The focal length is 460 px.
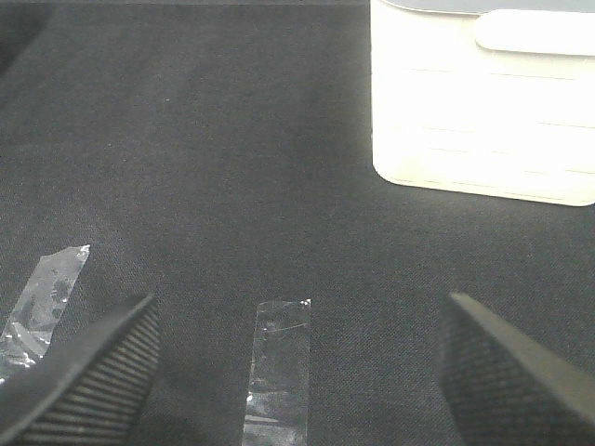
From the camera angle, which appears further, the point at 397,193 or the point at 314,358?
the point at 397,193

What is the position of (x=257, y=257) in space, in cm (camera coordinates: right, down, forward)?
(-3.6, 4.6, 42.1)

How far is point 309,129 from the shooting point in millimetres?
527

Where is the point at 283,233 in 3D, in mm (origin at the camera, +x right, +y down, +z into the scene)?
(-14, 25, 437)

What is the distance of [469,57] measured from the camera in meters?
0.332

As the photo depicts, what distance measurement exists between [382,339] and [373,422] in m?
0.062

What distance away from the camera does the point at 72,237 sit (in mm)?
445

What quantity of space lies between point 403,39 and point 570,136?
0.519 feet

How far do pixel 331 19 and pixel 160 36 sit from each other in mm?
245

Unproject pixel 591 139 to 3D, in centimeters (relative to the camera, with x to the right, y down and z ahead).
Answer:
(23.1, -5.3, 36.8)

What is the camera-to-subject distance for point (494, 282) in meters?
0.395

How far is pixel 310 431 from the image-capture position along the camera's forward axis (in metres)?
0.328

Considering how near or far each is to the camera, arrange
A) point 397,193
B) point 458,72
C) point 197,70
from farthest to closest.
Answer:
point 197,70, point 397,193, point 458,72

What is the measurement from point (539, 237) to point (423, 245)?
10.4 centimetres

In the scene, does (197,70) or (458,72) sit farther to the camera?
(197,70)

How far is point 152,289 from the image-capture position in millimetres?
405

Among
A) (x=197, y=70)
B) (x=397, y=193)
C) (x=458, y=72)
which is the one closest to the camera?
(x=458, y=72)

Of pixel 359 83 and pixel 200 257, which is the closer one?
pixel 200 257

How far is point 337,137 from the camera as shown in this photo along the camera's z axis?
51.6 centimetres

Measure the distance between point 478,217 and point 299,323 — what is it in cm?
19.7

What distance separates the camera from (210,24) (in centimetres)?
67.8

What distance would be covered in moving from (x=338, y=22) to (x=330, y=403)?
521 millimetres

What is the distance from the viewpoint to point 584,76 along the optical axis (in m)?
0.324
